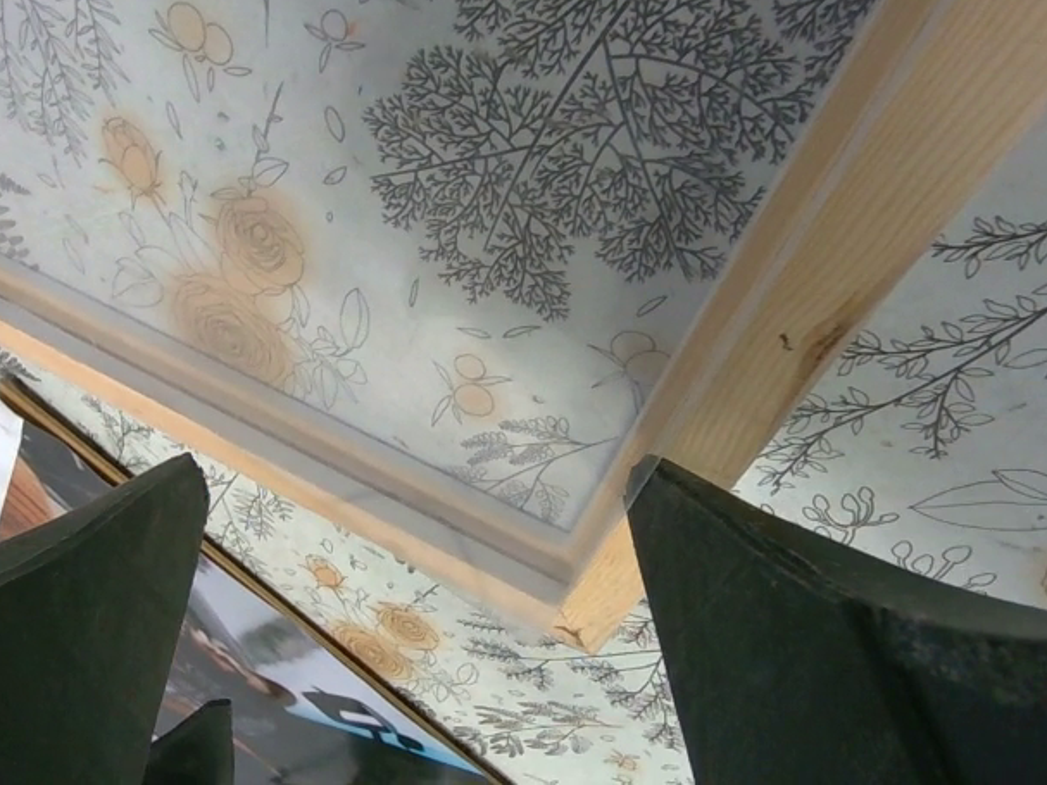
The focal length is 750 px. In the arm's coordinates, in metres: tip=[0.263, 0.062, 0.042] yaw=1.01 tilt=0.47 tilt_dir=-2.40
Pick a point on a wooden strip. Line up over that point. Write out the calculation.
Wooden strip: pixel (984, 33)
Spot straight below the gripper: (491, 350)
Offset right in the image ≈ 0.065 m
Offset up in the image ≈ 0.085 m
Image right, in the arm's axes = (cos(yaw), sin(yaw)) = (cos(1.01), sin(1.01)) = (0.532, 0.847)
Image up, in the arm's axes = (-sin(yaw), cos(yaw)) = (-0.847, 0.532)
Move = offset right × image right + offset up × image up = 0.065 × (0.532, 0.847) + 0.085 × (-0.847, 0.532) = (-0.037, 0.100) m
Goal = tip + move = (0.263, 0.062) + (-0.037, 0.100) = (0.226, 0.162) m
Length of the move = √((-0.037)² + 0.100²) = 0.107 m
Lined up before the move (within 0.02 m)? 0.107 ≥ 0.02, so no
